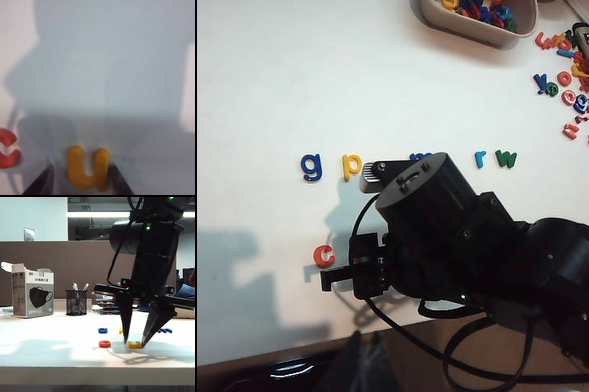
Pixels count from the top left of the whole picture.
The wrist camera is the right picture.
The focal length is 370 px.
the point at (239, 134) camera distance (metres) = 0.427
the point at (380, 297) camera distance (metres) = 0.433
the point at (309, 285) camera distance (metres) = 0.412
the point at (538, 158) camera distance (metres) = 0.557
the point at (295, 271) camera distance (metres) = 0.411
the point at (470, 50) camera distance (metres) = 0.563
